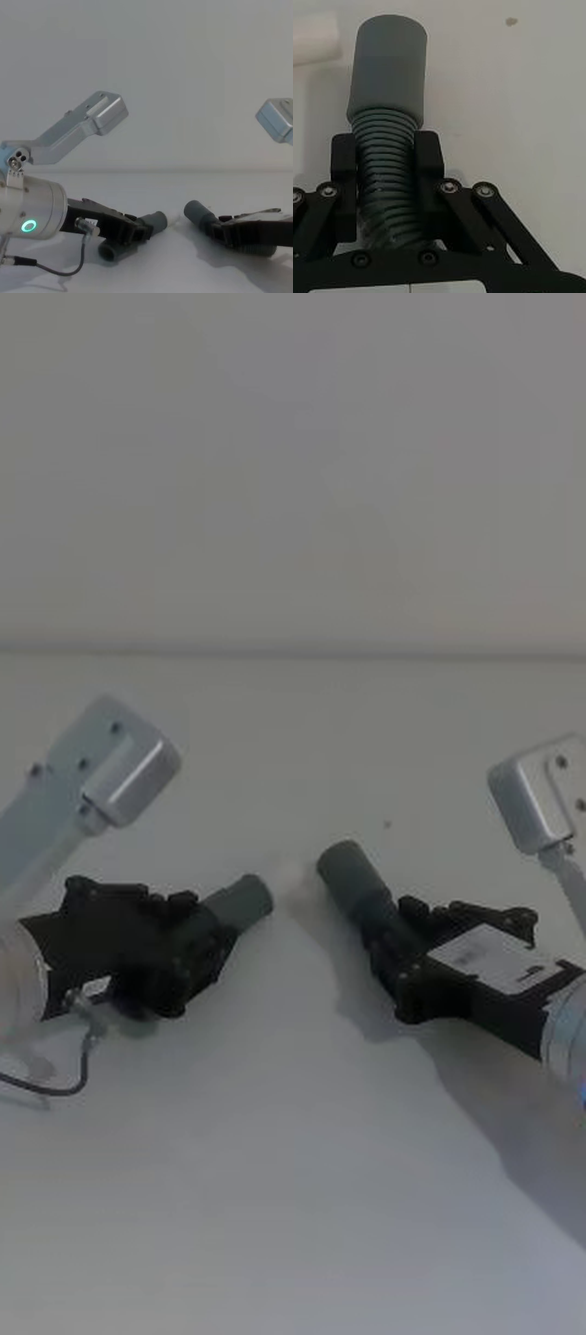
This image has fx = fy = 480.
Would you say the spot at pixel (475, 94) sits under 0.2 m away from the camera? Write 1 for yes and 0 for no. 1
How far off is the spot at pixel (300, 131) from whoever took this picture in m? 0.159 m or so.
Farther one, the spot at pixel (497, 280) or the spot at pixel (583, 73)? Probably the spot at pixel (583, 73).
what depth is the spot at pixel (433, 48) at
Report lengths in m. 0.177 m or so.
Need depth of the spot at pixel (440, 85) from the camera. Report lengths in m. That's 0.171 m.
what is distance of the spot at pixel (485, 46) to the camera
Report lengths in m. I'd estimate 0.179 m.
